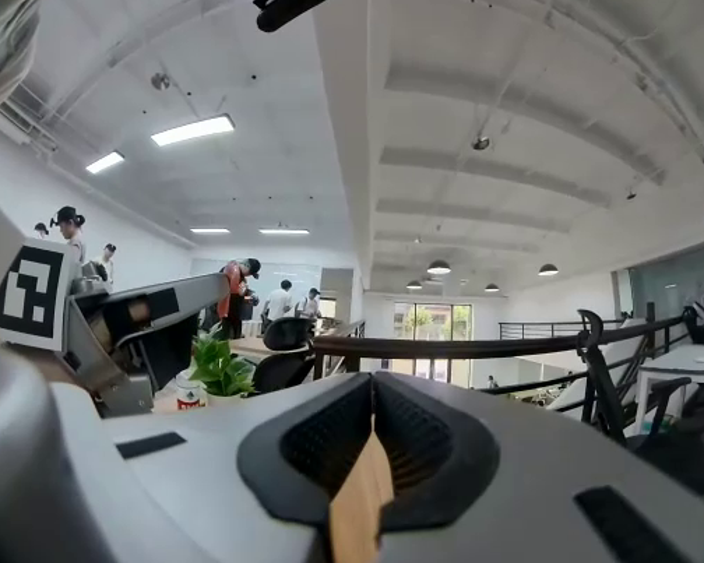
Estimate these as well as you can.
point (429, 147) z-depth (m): 2.9
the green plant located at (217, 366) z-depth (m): 0.6
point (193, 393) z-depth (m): 0.5
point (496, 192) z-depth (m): 3.6
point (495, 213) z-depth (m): 4.3
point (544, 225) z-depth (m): 4.2
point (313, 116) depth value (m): 2.5
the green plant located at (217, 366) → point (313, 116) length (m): 3.3
